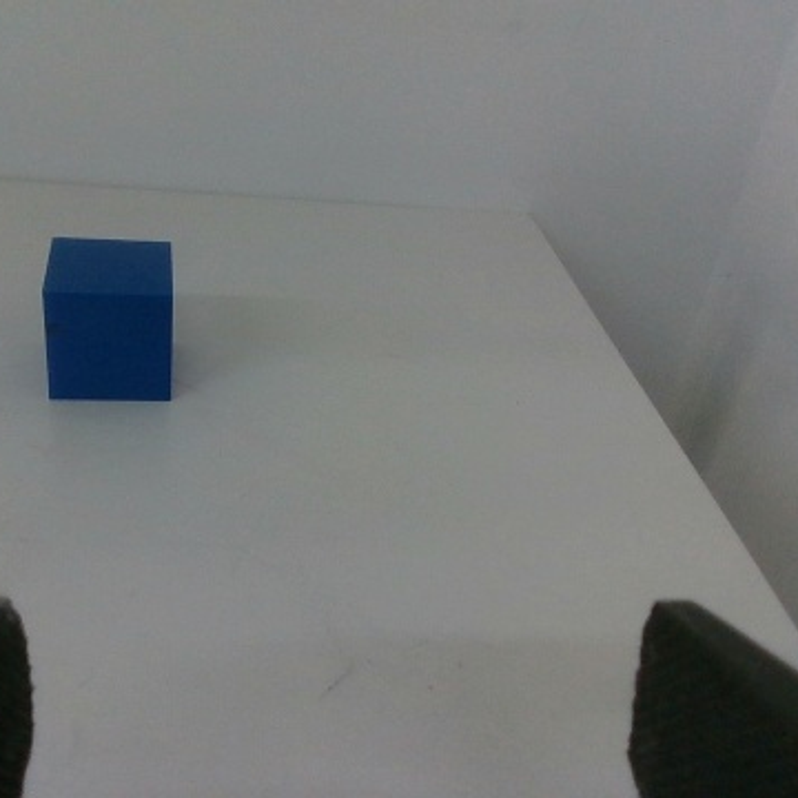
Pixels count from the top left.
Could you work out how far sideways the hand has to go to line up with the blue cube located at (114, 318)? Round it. Measured left/right from the fingertips, the blue cube located at (114, 318) sits 8 centimetres left.
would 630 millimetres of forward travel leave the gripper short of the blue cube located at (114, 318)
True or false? False.
